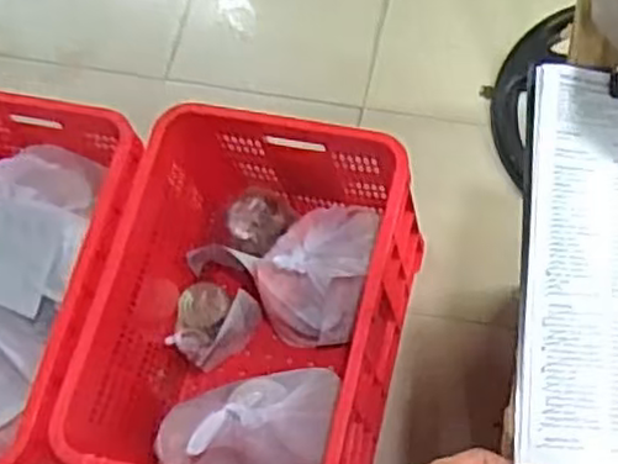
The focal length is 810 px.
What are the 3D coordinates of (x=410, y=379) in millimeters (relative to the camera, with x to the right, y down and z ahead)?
(168, 247, 1350)

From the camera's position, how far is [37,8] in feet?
6.149

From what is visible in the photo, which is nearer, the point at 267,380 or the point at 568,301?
the point at 568,301

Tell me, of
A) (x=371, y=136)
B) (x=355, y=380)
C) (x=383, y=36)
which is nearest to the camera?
(x=355, y=380)

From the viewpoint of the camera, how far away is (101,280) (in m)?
1.194

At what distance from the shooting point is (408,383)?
1346mm

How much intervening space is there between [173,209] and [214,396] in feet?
0.969

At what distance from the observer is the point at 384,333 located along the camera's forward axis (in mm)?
1244

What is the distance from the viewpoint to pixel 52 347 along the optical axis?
1185mm

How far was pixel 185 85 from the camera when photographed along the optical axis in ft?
5.756

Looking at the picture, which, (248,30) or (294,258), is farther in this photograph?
(248,30)

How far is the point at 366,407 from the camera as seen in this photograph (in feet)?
3.802

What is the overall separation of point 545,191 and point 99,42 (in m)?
1.440

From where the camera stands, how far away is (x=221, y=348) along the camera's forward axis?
1390 millimetres

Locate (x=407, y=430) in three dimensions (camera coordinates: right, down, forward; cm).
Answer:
(16.1, 32.7, 132.1)

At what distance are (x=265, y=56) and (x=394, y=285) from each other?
28.03 inches

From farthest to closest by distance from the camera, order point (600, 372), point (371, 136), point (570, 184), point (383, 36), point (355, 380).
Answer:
point (383, 36) → point (371, 136) → point (355, 380) → point (570, 184) → point (600, 372)

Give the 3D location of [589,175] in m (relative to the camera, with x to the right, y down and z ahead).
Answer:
(0.183, -0.039, 0.517)

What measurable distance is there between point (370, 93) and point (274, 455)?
0.751 metres

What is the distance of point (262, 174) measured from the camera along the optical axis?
1382 millimetres

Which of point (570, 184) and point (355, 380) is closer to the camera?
point (570, 184)

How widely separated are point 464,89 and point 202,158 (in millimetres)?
510

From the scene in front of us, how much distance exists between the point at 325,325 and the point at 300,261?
0.363ft
